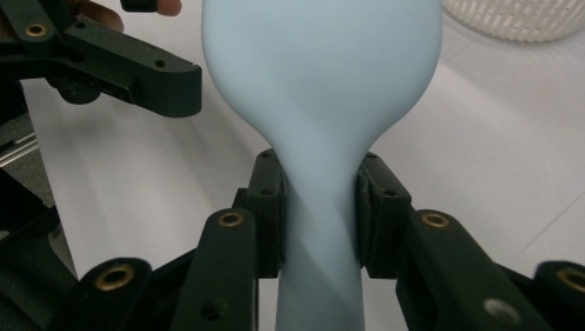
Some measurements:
As the crow flies, the spot at pixel [24, 286] to the hairbrush near [320, 104] is 345 mm.
The image puts the spot at pixel [478, 15] at a depth of 227 mm.
Comparing the spot at pixel [166, 217] and the spot at pixel [306, 255], the more distant object is the spot at pixel [166, 217].
Looking at the spot at pixel [24, 286] and the hairbrush near [320, 104], the camera sits closer to the hairbrush near [320, 104].
Measured from the camera, the closer of the spot at pixel [413, 148] and the spot at pixel [170, 277] is the spot at pixel [170, 277].
From where the picture was taken, the spot at pixel [562, 174] is about 174 mm away.
